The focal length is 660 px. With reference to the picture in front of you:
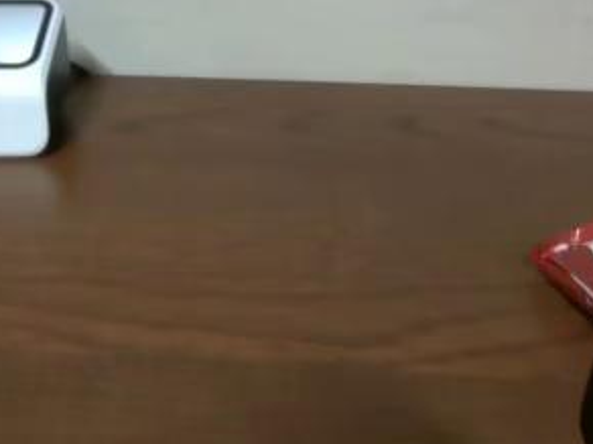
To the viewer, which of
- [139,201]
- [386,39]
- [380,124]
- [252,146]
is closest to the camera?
[139,201]

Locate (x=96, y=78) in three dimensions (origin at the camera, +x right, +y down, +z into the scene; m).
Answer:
(-0.189, -0.136, 0.601)

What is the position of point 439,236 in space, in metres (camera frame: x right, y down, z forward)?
(0.087, 0.008, 0.415)

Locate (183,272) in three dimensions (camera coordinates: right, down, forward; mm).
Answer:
(-65, 29, 378)

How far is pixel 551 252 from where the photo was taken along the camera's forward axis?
14.63 inches

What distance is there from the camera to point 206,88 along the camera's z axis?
0.59m

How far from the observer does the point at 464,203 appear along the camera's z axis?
1.465ft

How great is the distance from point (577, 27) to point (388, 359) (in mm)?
392

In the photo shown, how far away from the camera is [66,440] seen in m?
0.28

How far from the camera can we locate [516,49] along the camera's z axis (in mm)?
587

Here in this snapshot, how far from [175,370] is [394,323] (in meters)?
0.12

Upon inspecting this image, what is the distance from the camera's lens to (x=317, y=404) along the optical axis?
1.007 feet

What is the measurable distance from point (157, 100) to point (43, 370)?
306 mm

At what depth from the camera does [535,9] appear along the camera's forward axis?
0.57 meters

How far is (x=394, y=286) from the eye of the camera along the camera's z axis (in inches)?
14.79

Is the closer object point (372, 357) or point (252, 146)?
point (372, 357)

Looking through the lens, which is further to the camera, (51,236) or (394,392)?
(51,236)

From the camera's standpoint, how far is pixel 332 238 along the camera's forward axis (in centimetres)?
41.1

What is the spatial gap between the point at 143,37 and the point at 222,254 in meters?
0.28

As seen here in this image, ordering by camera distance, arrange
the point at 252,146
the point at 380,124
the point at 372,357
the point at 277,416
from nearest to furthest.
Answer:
the point at 277,416
the point at 372,357
the point at 252,146
the point at 380,124

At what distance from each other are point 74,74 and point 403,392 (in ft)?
1.45

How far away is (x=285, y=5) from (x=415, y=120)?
5.92 inches

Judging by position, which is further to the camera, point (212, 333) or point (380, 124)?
point (380, 124)
